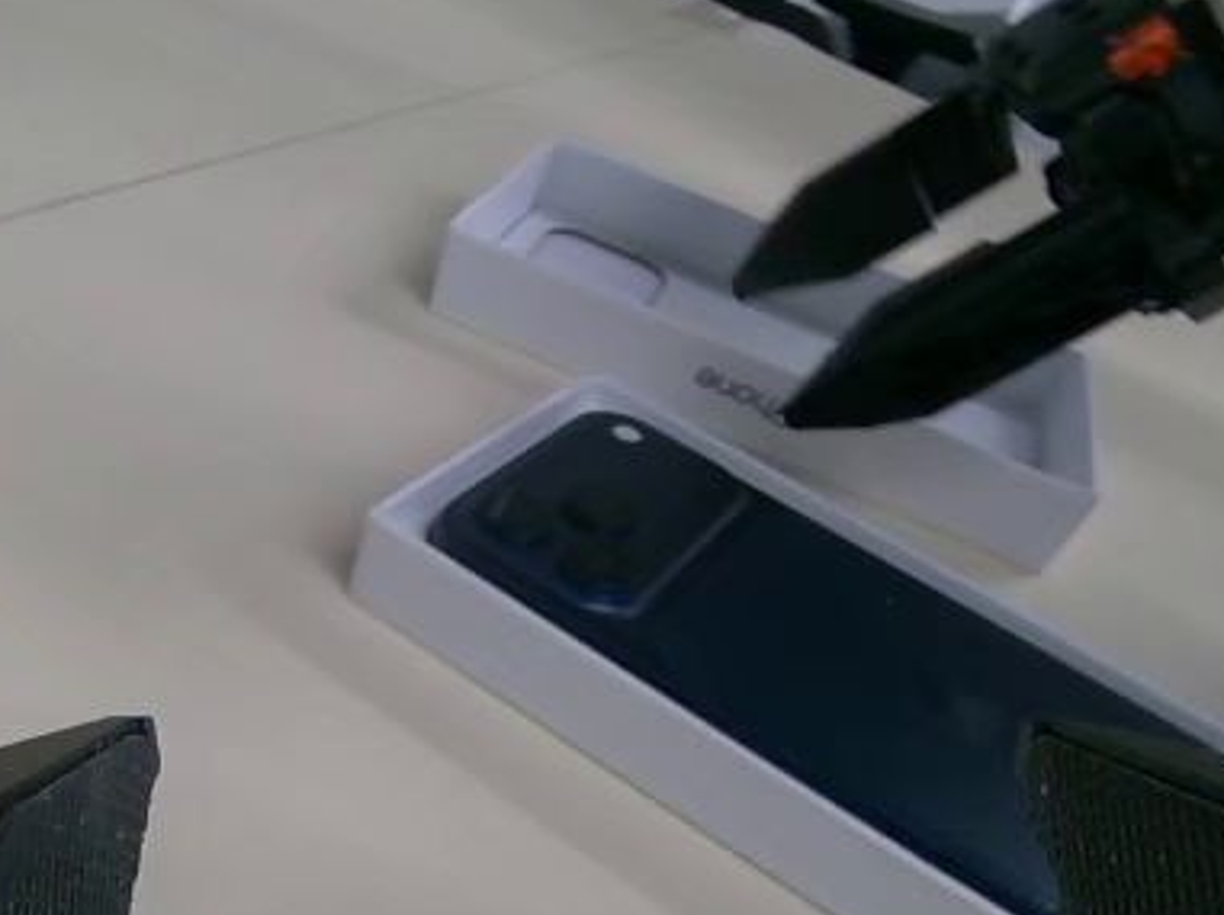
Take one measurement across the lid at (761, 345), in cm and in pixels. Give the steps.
Real span ≈ 17.8 cm
Opposite edges: (454, 217), (1097, 486)
Span in pixels = sqrt((1097 - 454)^2 + (486 - 217)^2) = 697 px
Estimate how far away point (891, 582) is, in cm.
25.8
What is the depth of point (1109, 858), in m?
0.089
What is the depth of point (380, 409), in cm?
29.0
